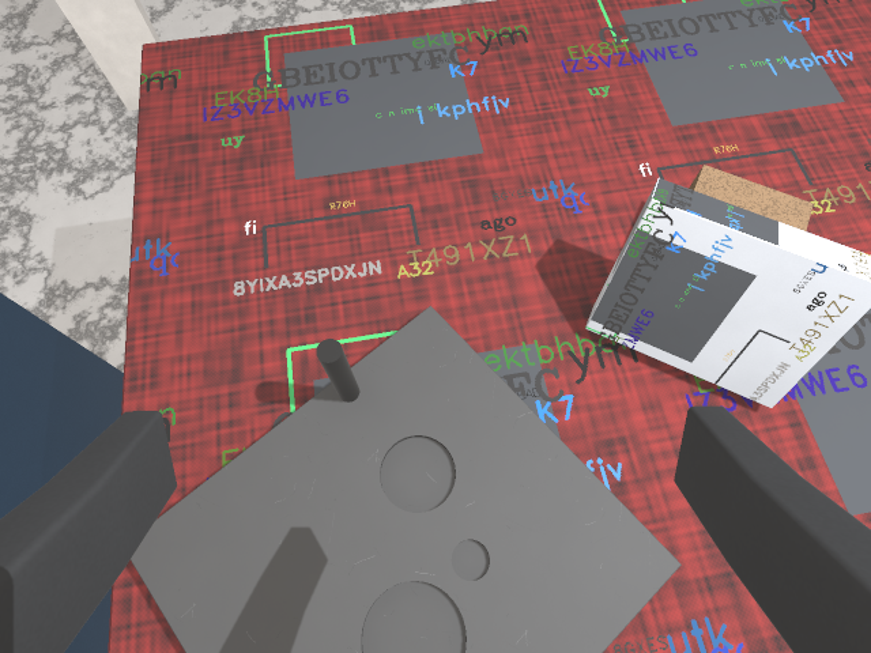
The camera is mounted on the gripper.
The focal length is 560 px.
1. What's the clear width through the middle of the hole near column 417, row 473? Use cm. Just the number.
4
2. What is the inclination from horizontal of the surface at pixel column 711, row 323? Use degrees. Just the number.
67
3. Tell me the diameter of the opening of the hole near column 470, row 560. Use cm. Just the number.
2
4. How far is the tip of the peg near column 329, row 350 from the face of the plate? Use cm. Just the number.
6
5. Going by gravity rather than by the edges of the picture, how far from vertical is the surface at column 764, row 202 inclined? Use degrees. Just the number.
90
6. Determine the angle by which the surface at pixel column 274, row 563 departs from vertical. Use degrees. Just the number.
90
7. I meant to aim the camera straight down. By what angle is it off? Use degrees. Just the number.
24
